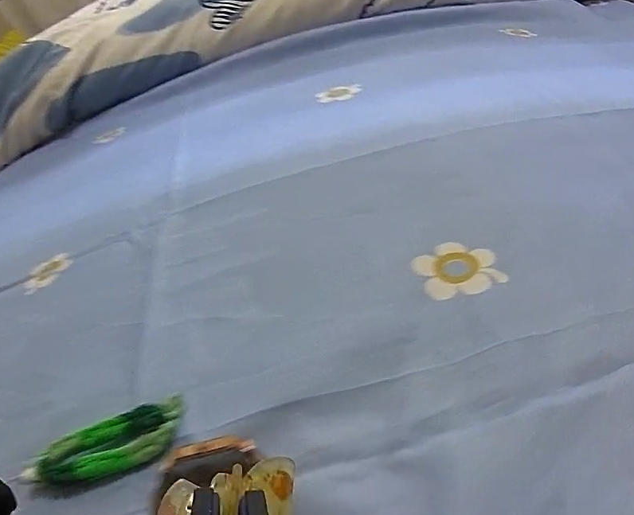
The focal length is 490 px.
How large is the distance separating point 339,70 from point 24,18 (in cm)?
124.5

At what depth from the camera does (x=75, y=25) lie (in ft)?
2.491

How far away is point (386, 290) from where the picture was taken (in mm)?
264

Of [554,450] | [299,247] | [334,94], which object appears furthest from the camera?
[334,94]

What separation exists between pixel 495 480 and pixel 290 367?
0.371 ft

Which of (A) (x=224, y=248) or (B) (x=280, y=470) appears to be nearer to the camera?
(B) (x=280, y=470)

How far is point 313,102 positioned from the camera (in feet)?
1.682

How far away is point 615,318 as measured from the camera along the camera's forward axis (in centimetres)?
21.4

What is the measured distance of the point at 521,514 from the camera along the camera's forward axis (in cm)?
15.2

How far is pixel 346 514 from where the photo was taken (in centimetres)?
16.9

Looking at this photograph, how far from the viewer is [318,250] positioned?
30.5 centimetres

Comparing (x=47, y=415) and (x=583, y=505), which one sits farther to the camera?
(x=47, y=415)

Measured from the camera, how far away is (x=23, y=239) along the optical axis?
0.455 metres

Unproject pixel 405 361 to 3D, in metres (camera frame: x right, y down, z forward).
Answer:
(0.042, 0.047, 0.223)

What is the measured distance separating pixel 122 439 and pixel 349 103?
392mm

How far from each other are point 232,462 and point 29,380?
17.8cm

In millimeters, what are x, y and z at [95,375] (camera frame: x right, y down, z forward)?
(-130, 67, 264)

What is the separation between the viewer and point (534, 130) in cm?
37.4

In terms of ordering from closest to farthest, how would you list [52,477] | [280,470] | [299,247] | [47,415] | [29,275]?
[280,470]
[52,477]
[47,415]
[299,247]
[29,275]

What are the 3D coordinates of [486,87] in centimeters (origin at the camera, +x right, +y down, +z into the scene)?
(17.4, -17.8, 46.0)

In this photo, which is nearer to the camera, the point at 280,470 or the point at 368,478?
the point at 280,470

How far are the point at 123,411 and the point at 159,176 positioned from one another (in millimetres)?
283

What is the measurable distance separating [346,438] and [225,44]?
651 millimetres
